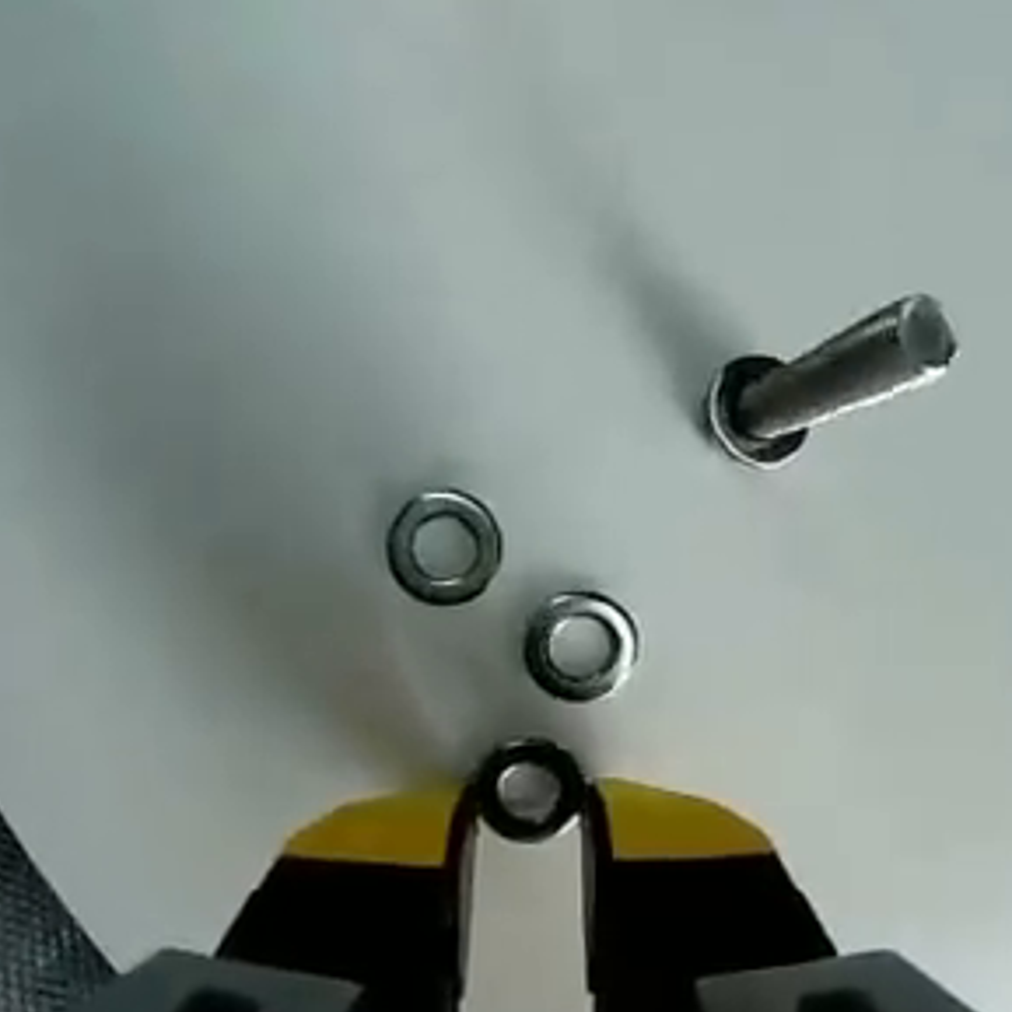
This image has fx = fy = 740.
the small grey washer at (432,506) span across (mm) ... 20
